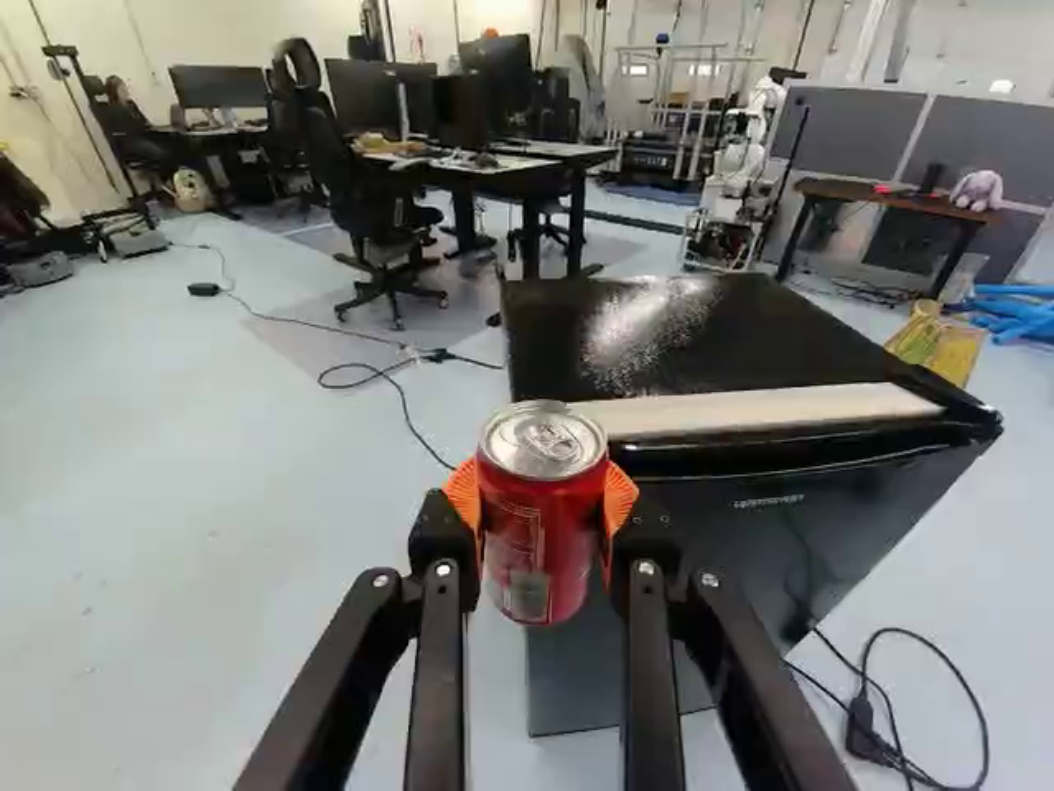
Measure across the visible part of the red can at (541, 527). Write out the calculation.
True size ≈ 11.3 cm
Endpoints: (541, 401), (541, 623)
Apparent size = 623 - 401 = 222 px
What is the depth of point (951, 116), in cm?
224.0
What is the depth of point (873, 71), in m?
2.542
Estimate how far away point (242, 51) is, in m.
4.056
